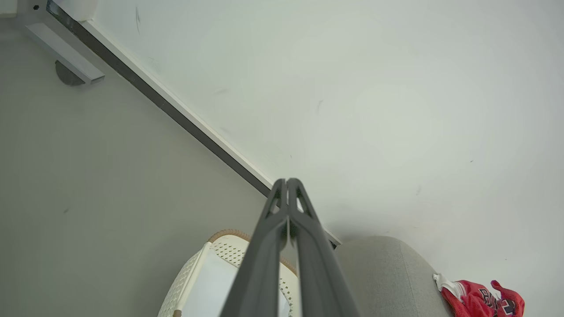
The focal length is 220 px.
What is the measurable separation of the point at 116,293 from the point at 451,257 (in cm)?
109.6

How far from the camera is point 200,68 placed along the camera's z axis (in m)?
0.579

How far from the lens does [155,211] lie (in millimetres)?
504

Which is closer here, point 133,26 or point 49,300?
point 49,300

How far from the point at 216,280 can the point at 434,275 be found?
0.612m

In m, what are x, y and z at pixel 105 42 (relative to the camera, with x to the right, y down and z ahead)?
(-0.484, -0.341, 0.562)

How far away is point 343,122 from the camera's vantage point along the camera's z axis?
0.600 m

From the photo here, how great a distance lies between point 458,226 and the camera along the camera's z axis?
0.744 metres

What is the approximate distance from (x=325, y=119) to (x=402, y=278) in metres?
0.472

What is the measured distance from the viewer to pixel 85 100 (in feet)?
1.675

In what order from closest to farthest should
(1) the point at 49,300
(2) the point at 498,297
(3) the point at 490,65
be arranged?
1. (1) the point at 49,300
2. (3) the point at 490,65
3. (2) the point at 498,297

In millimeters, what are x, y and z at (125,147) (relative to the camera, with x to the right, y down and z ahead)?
(-394, -50, 528)

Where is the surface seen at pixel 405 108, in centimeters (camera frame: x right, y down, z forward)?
(31.5, -15.1, 54.9)

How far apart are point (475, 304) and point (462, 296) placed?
0.104 ft

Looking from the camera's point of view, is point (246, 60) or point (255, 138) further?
point (255, 138)

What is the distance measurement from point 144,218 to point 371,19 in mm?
665

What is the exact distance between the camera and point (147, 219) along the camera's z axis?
0.481 meters

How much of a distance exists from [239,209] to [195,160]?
20.8 centimetres

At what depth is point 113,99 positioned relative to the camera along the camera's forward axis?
1.848 ft

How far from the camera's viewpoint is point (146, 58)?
0.587 m

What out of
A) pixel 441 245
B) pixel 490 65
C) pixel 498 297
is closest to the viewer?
pixel 490 65

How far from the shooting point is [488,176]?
61.4cm

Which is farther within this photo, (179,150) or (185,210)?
(179,150)
